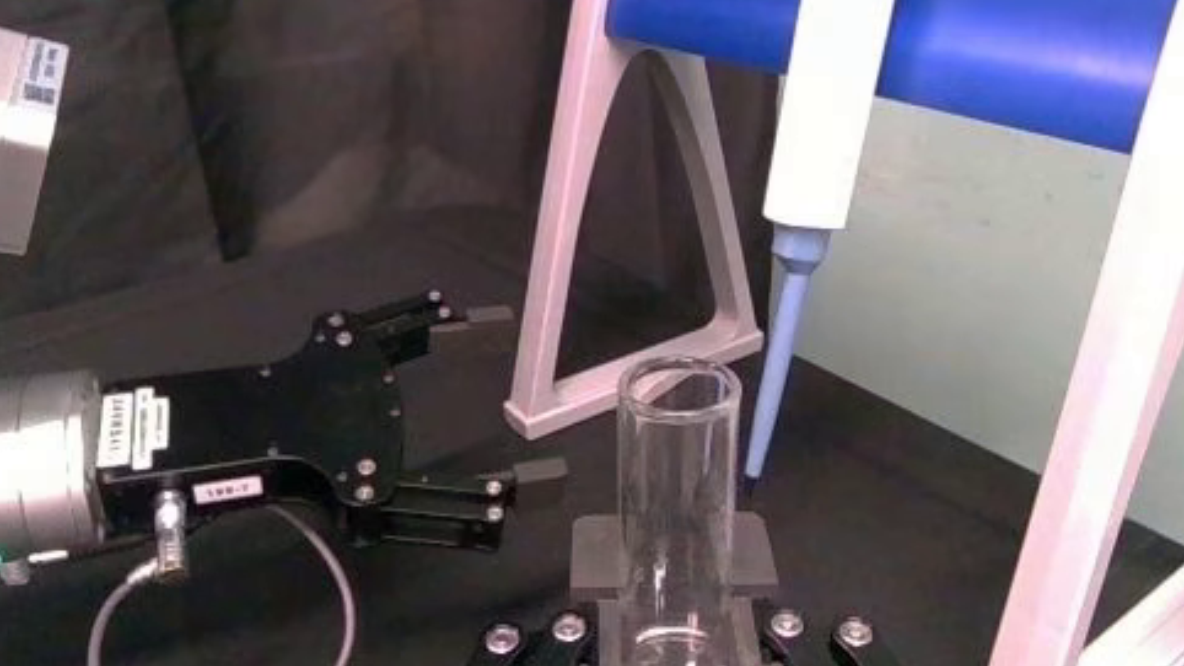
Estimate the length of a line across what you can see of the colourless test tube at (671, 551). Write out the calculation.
True size ≈ 1.5 cm
Edges: (625, 551), (730, 551)
Size in pixels = 730 - 625 = 105 px
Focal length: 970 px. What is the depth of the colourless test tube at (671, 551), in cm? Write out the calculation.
Distance from the camera = focal length × true size / size in pixels = 970 × 1.5 / 105 = 13.9 cm
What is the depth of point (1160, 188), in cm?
25.1
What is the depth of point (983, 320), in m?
0.828
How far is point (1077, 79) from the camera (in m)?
0.276
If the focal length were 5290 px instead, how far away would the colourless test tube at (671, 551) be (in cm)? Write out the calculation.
Distance from the camera = focal length × true size / size in pixels = 5290 × 1.5 / 105 = 75.6 cm
